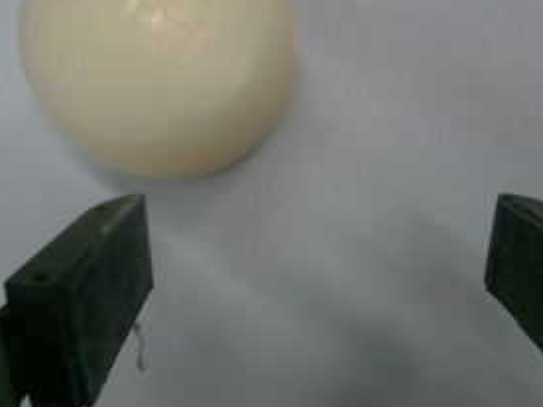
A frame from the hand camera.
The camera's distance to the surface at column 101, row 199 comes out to 13 centimetres.
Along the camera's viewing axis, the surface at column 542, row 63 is 12 centimetres out.
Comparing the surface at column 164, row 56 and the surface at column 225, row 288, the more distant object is the surface at column 225, row 288.
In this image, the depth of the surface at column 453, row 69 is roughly 12 centimetres.
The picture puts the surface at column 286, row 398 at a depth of 11 centimetres.
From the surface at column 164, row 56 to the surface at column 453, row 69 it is 8 centimetres.
